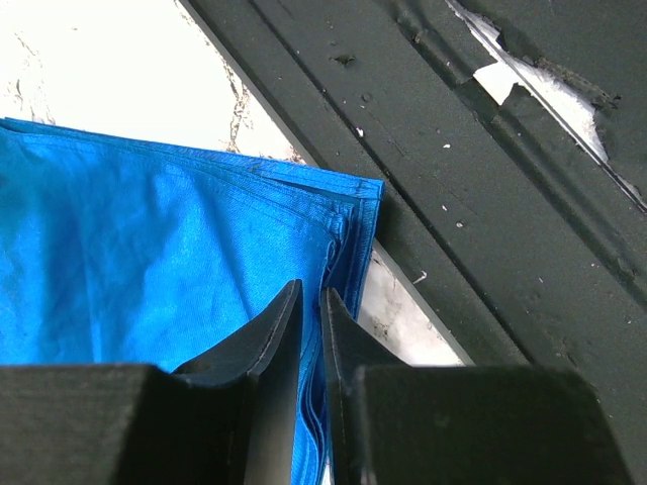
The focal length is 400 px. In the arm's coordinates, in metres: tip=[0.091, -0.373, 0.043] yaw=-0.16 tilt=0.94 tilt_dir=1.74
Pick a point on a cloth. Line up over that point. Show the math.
Cloth: at (145, 250)
Spot straight below the gripper: (323, 293)
Offset right in the picture ≈ -0.108 m
Offset up in the picture ≈ 0.018 m
Picture right, in the arm's axes = (cos(yaw), sin(yaw)) = (cos(-0.16), sin(-0.16)) = (0.987, -0.159)
Picture up, in the arm's axes = (-sin(yaw), cos(yaw)) = (0.159, 0.987)
Move = offset right * picture right + offset up * picture up = -0.108 * (0.987, -0.159) + 0.018 * (0.159, 0.987) = (-0.104, 0.035) m
New position = tip + move = (0.091, -0.373) + (-0.104, 0.035) = (-0.013, -0.338) m
Length of the move = sqrt((-0.104)^2 + 0.035^2) = 0.110 m
Lined up to begin with (within 0.02 m)? 0.110 >= 0.02, so no
